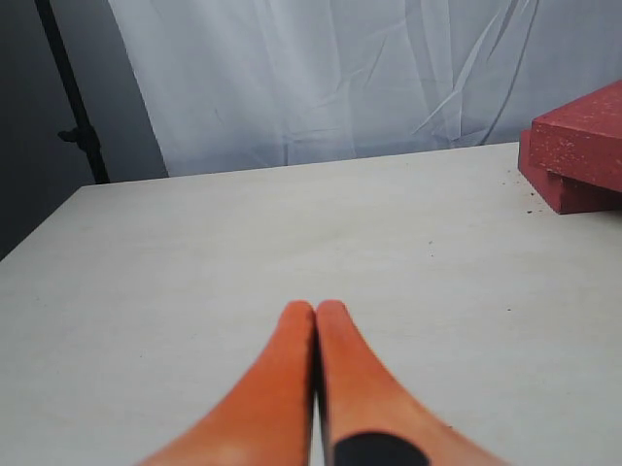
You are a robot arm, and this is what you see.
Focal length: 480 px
Prompt: Compared with the point at <18, 61>, is the point at <218, 293> farther from the camera? (Y/N)
Response: N.

Prompt: Which is nearer in depth, the dark stand at <85, 134> or the point at <384, 410>?
Response: The point at <384, 410>.

Prompt: distance the point at <337, 415> and the dark stand at <85, 134>
Response: 82.2 centimetres.

Prompt: Give me the direct distance from the point at <222, 164> to the point at <117, 181>.
Response: 22.0 centimetres.

Prompt: I'm checking: the point at <117, 181> further than 40 centimetres from the camera? (Y/N)
Response: Y.

Prompt: How far does the point at <222, 164> lie from the point of view of this shot?
Response: 76.1 centimetres.

Prompt: Is the point at <532, 417> further away from the camera than the point at <337, 415>? (Y/N)
Response: Y.

